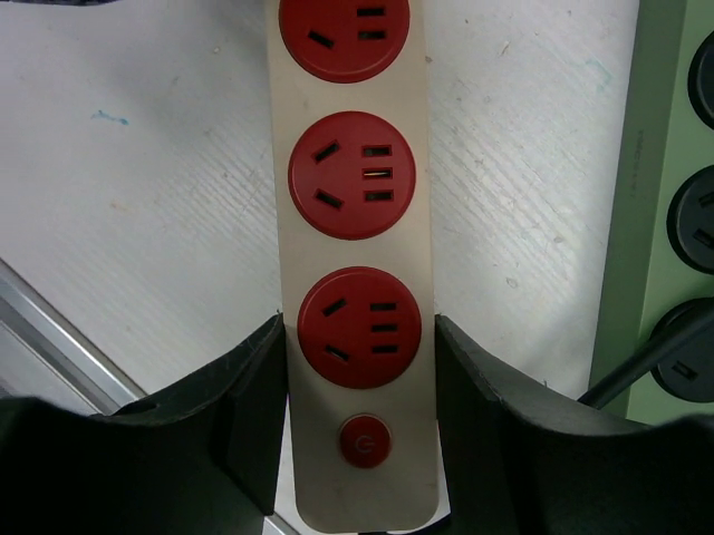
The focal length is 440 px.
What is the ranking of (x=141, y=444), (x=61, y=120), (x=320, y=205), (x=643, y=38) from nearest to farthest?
1. (x=141, y=444)
2. (x=320, y=205)
3. (x=643, y=38)
4. (x=61, y=120)

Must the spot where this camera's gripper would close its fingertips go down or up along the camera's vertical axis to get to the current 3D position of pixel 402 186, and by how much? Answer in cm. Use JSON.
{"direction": "up", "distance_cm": 4.2}

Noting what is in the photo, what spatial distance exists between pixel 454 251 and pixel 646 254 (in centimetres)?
6.7

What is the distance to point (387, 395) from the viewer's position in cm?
12.9

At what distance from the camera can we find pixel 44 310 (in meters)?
0.193

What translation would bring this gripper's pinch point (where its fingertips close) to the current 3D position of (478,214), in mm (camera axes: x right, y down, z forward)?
(46, -42, 26)

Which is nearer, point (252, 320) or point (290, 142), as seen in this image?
point (290, 142)

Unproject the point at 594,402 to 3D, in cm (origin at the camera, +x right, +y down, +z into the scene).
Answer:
(8.0, 4.5, 15.3)

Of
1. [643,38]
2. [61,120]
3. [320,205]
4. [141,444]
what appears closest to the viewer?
[141,444]

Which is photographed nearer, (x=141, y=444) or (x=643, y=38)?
(x=141, y=444)

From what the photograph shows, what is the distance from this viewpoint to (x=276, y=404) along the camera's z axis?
10.9 centimetres

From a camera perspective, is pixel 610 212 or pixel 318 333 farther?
pixel 610 212

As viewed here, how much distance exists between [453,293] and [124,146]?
0.150 metres

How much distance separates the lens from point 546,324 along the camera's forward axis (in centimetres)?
17.9

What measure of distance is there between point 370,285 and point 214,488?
0.070m

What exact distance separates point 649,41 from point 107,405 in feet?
0.859

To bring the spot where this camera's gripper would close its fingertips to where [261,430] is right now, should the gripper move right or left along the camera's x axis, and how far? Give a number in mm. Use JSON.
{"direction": "left", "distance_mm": 21}

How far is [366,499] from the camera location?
5.22 inches

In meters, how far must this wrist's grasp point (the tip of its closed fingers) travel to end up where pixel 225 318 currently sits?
0.070

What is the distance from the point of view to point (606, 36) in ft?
0.534

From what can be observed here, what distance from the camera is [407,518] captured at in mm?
134

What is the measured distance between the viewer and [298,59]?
0.389 ft

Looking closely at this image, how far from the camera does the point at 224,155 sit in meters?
0.179

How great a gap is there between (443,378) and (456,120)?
0.105 meters

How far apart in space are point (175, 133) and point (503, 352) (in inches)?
6.41

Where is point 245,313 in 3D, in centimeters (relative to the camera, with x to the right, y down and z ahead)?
(-5.1, 1.7, 18.7)

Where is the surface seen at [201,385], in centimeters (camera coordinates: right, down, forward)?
(-3.3, 2.2, 8.7)
